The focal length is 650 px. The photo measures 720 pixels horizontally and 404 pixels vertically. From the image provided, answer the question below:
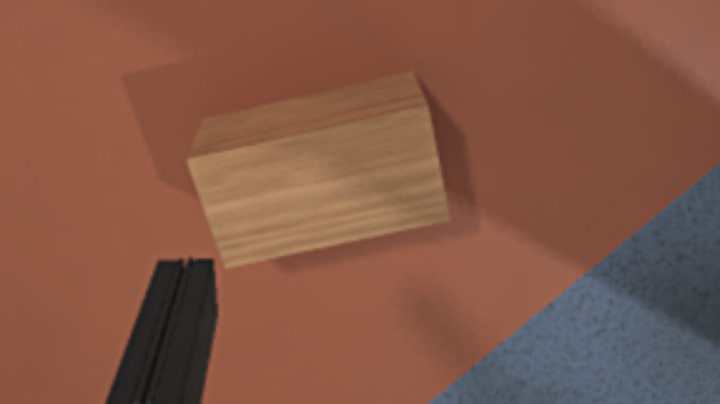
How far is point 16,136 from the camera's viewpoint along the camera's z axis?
223mm

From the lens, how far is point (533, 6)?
0.212 meters

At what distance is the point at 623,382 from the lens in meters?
0.300

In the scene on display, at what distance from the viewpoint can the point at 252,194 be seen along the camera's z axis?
0.670 ft

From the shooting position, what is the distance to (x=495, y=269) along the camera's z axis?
265 mm

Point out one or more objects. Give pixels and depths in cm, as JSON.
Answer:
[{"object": "block", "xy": [319, 169], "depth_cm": 20.1}]

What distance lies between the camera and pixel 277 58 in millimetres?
215
